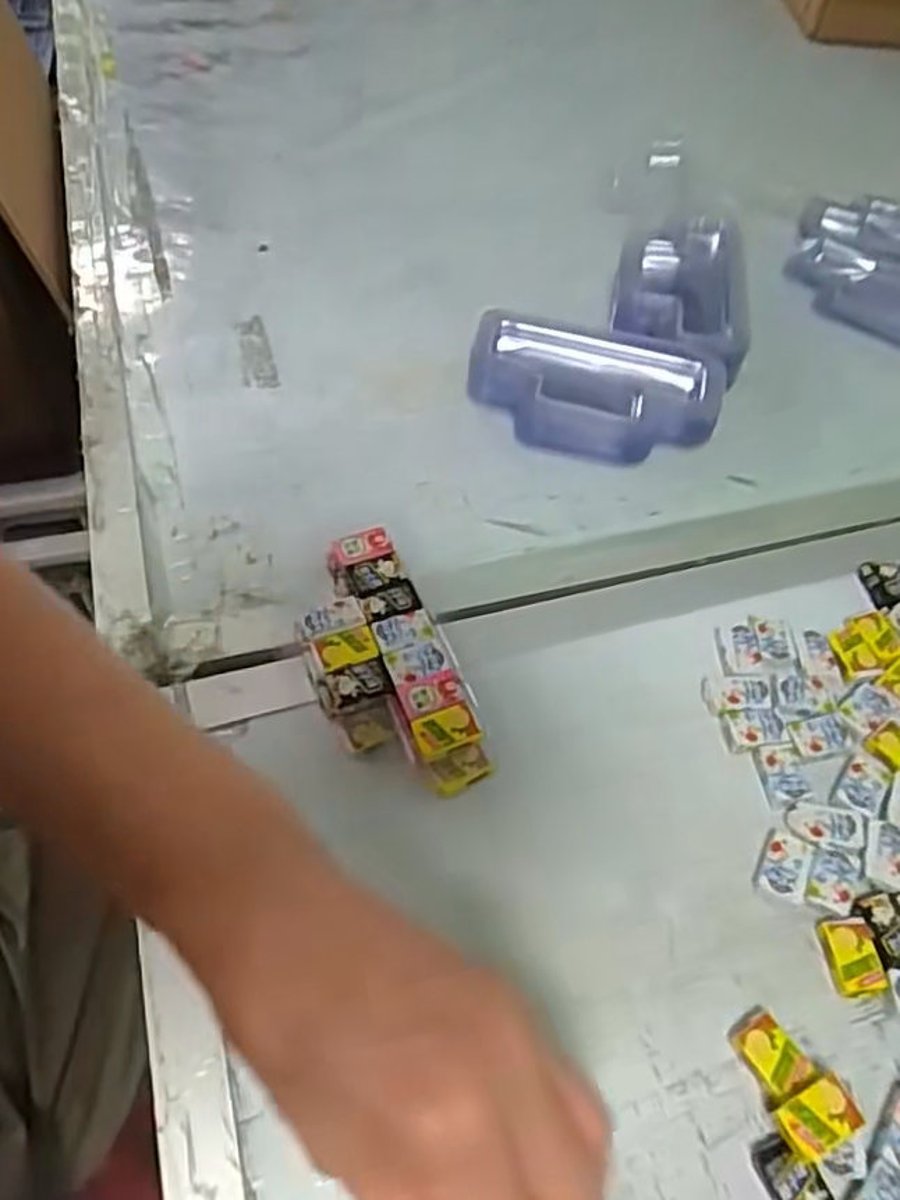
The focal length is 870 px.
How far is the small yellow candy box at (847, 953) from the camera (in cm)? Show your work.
Edge pixels: (838, 919), (865, 998)
Real size ≈ 3.1 cm
Size in pixels = sqrt((865 - 838)^2 + (998 - 919)^2) = 83 px
Depth = focal length * real size / size in pixels = 870 * 3.1 / 83 = 32.5 cm
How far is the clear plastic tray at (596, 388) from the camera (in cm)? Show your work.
Edge pixels: (467, 370), (719, 419)
Real size ≈ 14.4 cm
Size in pixels = sqrt((719 - 467)^2 + (419 - 370)^2) = 257 px
Depth = focal length * real size / size in pixels = 870 * 14.4 / 257 = 48.7 cm
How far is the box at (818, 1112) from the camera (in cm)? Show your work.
Edge pixels: (787, 1144), (852, 1095)
Real size ≈ 2.6 cm
Size in pixels = sqrt((852 - 787)^2 + (1144 - 1095)^2) = 81 px
Depth = focal length * real size / size in pixels = 870 * 2.6 / 81 = 27.9 cm
